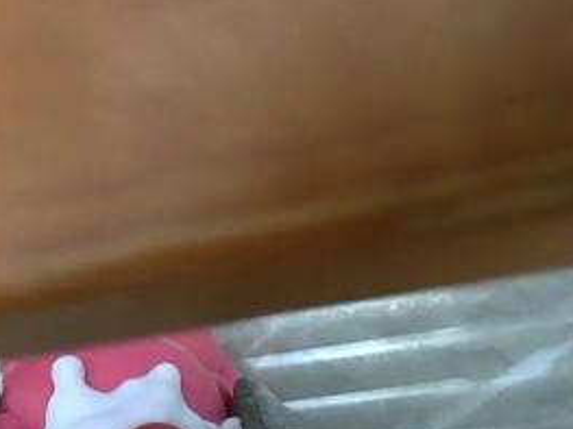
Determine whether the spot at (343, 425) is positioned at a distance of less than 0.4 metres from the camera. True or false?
true
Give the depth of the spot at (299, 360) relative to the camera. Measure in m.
about 0.180 metres
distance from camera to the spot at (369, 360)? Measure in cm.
about 17.8 centimetres
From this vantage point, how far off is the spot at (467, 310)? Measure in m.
about 0.177 metres
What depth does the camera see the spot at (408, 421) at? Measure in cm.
about 17.4 centimetres
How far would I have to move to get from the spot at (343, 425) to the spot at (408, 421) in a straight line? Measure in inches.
about 0.5 inches
